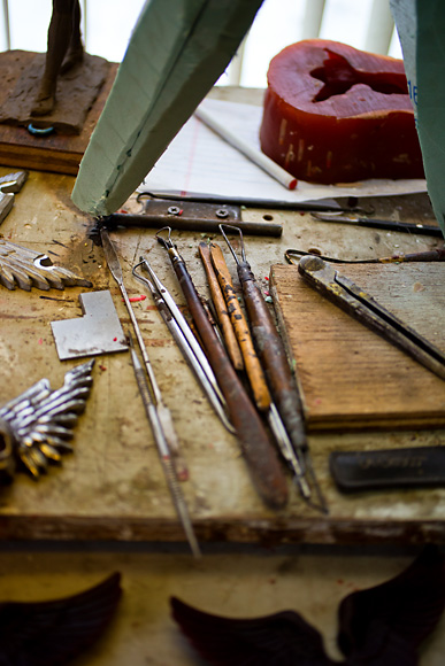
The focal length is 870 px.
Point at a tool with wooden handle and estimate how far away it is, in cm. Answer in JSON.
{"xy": [277, 373], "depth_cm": 46.0}
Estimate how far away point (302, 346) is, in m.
0.48
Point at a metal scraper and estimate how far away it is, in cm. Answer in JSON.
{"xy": [90, 328], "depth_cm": 49.2}
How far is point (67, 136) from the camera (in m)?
0.63
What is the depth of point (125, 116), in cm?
49.7
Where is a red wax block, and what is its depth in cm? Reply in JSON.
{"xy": [339, 115], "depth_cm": 61.9}
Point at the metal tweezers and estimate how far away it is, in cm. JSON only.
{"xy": [185, 340], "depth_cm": 48.5}
